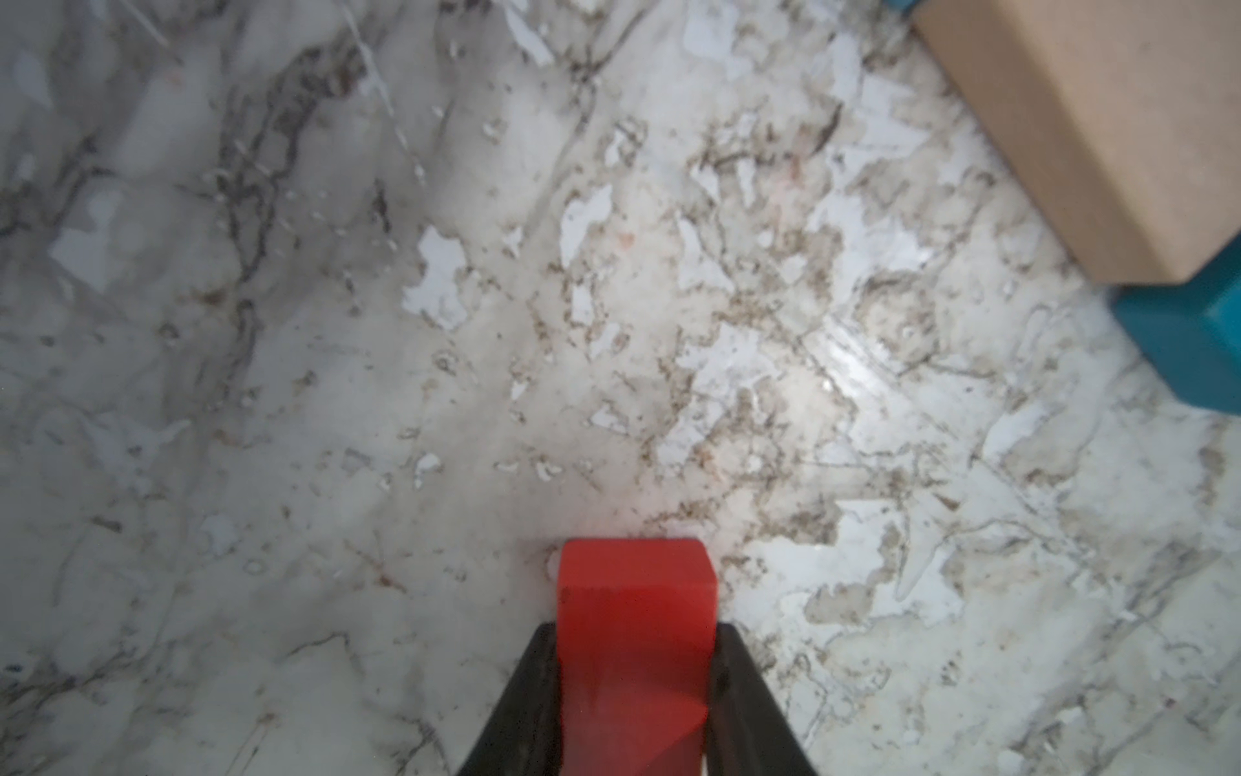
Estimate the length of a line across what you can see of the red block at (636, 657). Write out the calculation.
Actual span ≈ 2.8 cm
Edges: (558, 657), (710, 657)
Span in pixels = 710 − 558 = 152 px
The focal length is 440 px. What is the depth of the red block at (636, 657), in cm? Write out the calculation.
Depth = focal length × actual span / span in pixels = 440 × 2.8 / 152 = 8.1 cm
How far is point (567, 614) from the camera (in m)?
0.079
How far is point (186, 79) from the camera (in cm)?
7.2
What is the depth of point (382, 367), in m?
0.084
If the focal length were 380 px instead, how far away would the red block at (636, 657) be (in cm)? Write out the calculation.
Depth = focal length × actual span / span in pixels = 380 × 2.8 / 152 = 7.0 cm
